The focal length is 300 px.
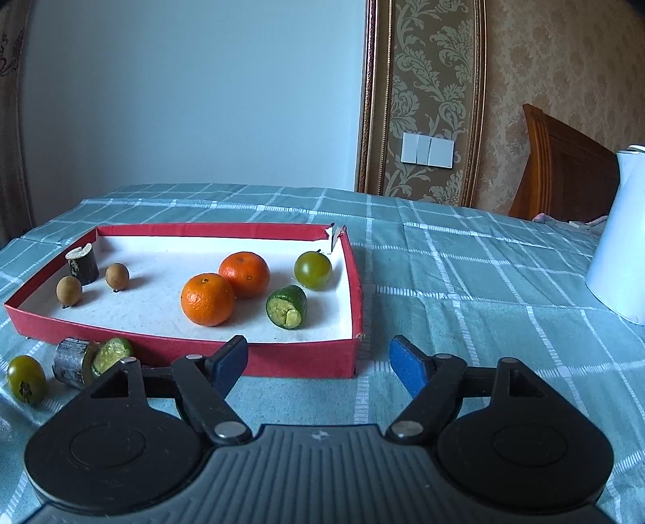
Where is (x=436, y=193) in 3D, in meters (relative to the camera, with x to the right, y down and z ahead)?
(0.362, -0.234, 0.870)

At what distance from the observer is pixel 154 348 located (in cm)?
16.6

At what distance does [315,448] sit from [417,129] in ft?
2.921

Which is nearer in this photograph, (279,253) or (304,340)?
(304,340)

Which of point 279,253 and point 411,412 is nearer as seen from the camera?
point 411,412

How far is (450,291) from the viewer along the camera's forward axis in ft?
0.966

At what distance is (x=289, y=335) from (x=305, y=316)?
20 mm

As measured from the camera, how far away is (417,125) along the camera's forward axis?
30.22 inches

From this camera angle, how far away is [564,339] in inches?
8.66

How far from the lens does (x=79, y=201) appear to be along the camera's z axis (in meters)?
0.798

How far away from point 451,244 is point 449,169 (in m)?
0.551

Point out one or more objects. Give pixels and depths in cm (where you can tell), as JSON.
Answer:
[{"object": "wooden headboard", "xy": [560, 164], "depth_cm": 80.8}, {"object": "dark sugarcane stub", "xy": [82, 264], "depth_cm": 24.6}, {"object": "red tray", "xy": [258, 365], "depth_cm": 17.8}, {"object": "green tomato", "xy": [313, 269], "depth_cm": 26.7}, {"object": "white kettle", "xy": [618, 238]}]

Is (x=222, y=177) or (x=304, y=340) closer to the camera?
(x=304, y=340)

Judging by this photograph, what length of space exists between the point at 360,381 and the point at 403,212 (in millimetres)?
401

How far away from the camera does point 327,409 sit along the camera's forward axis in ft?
0.548

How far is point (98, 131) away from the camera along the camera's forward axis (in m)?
0.711

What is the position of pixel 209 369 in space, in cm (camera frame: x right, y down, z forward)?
(-3.7, 3.4, 9.2)

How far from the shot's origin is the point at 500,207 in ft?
3.202
